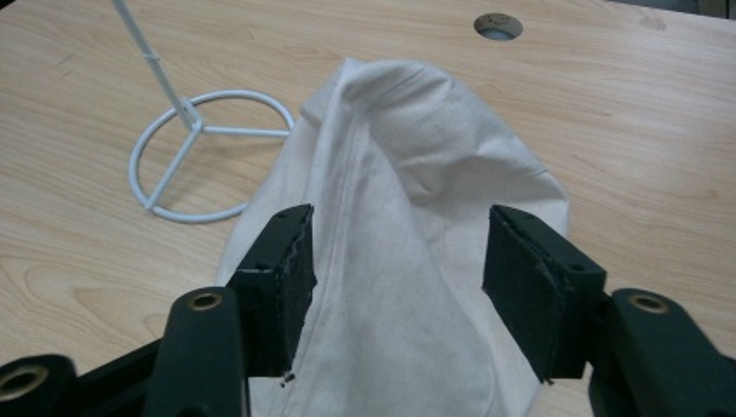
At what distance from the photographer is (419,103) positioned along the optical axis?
195 millimetres

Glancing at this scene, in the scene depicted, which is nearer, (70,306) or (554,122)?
(70,306)

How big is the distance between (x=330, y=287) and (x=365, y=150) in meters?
0.068

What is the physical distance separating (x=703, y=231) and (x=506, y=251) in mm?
252

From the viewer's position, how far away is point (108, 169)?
11.88 inches

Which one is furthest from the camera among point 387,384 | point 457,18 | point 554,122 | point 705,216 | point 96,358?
point 457,18

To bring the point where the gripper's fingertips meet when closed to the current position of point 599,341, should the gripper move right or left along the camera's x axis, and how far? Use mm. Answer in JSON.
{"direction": "right", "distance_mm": 33}

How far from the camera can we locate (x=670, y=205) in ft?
0.867

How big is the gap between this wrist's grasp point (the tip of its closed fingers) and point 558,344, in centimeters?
5.3

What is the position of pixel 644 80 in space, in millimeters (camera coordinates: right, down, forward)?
(248, -114, 335)

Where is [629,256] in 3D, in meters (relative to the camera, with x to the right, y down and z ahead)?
(0.172, 0.032, 0.245)

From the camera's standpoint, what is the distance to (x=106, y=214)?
27.8 centimetres

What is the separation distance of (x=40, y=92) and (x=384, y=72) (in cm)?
36.7

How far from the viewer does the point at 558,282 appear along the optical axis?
72 mm

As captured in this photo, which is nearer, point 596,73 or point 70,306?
point 70,306

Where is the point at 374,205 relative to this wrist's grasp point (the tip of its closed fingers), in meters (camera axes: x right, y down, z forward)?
(-0.006, -0.008, 0.069)

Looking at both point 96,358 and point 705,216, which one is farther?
point 705,216

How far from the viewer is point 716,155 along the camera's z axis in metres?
0.287

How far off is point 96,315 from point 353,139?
200 millimetres

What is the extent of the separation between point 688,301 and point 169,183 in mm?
362

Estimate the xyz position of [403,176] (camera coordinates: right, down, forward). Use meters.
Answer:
(0.021, -0.018, 0.215)

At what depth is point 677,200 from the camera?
0.266 m

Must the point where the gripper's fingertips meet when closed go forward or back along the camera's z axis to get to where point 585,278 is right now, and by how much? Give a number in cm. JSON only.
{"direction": "back", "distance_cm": 4.4}

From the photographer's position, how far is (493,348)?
0.198m

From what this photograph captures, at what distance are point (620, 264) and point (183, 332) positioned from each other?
0.873 feet

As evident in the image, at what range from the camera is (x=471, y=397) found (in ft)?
0.547

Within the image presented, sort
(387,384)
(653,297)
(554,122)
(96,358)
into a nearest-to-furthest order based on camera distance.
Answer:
1. (653,297)
2. (387,384)
3. (96,358)
4. (554,122)
